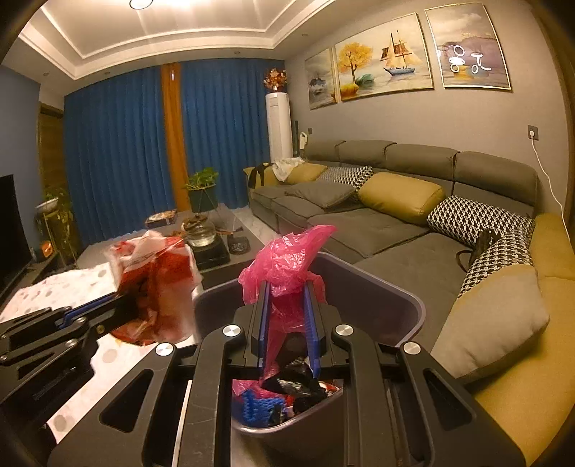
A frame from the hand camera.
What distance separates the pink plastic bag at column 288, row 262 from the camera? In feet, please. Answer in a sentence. The pink plastic bag at column 288, row 262 is at a depth of 0.4ft.
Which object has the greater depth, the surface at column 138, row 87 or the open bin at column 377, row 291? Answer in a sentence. Checking the surface at column 138, row 87 against the open bin at column 377, row 291, the farther from the camera turns out to be the surface at column 138, row 87.
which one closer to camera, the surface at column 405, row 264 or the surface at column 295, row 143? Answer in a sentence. Checking the surface at column 405, row 264 against the surface at column 295, row 143, the one with less depth is the surface at column 405, row 264.
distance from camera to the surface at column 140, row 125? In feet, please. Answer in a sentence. Along the camera's viewing axis, the surface at column 140, row 125 is 7.6ft out.
